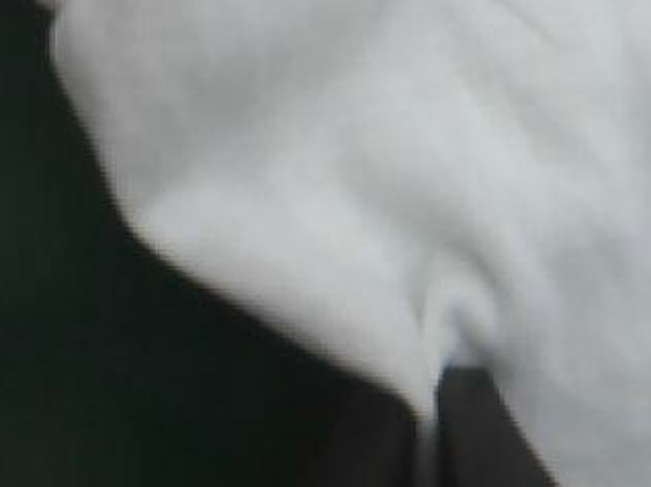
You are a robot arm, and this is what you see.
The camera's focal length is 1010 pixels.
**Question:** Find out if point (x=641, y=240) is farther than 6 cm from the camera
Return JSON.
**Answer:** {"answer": true}

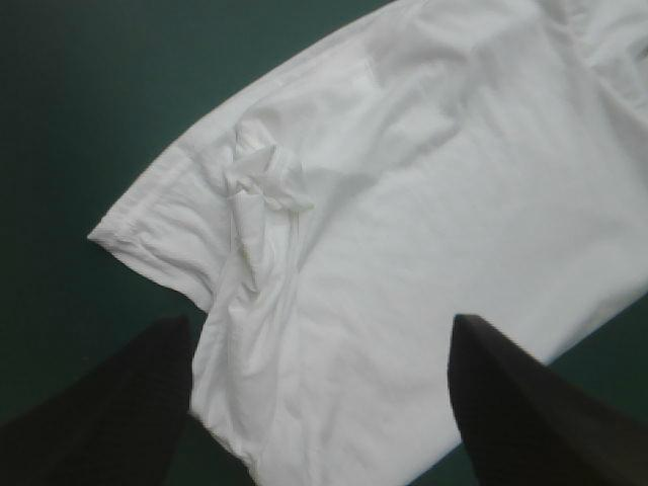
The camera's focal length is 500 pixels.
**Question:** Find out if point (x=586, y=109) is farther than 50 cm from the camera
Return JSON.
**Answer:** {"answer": false}

